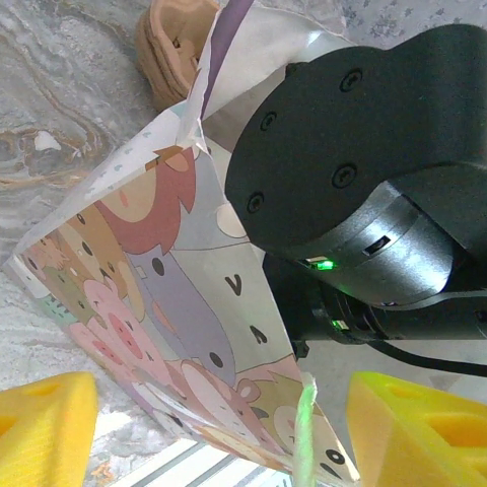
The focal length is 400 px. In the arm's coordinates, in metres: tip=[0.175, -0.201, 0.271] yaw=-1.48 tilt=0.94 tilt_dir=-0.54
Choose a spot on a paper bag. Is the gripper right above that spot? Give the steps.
Paper bag: at (144, 264)
Where the gripper would land: (0, 363)
Gap right in the image ≈ 0.008 m
Gap up in the image ≈ 0.041 m
Image right, in the arm's axes = (cos(yaw), sin(yaw)) = (cos(-1.48), sin(-1.48)) = (0.091, -0.996)
Image up, in the arm's axes = (-sin(yaw), cos(yaw)) = (0.996, 0.091)
Move = gap right · image right + gap up · image up = 0.008 · (0.091, -0.996) + 0.041 · (0.996, 0.091) = (0.042, -0.004) m
Target = tip + move = (0.175, -0.201) + (0.042, -0.004) = (0.217, -0.205) m
Length of the move = √(0.042² + (-0.004)²) = 0.042 m
Lined up (within 0.02 m)? 0.042 ≥ 0.02, so no
